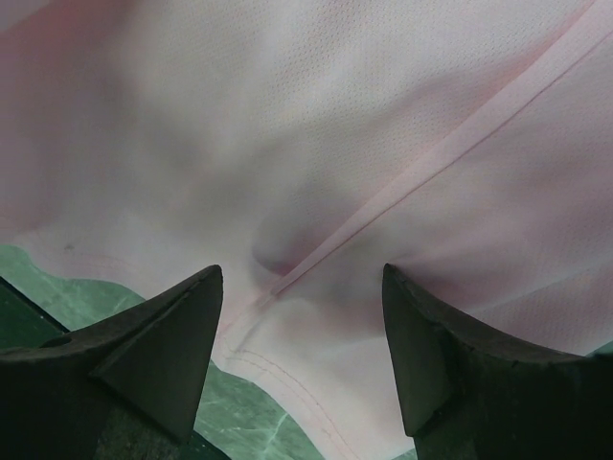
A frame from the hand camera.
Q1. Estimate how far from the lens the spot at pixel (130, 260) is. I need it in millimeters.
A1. approx. 207 mm

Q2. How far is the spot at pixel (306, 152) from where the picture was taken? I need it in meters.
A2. approx. 0.138 m

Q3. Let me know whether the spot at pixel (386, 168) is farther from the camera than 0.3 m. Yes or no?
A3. no

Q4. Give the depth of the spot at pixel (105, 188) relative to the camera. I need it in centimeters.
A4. approx. 18.8 cm

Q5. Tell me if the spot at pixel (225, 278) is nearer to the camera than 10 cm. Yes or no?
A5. no

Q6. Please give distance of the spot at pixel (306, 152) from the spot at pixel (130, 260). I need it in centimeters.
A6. approx. 12.8 cm

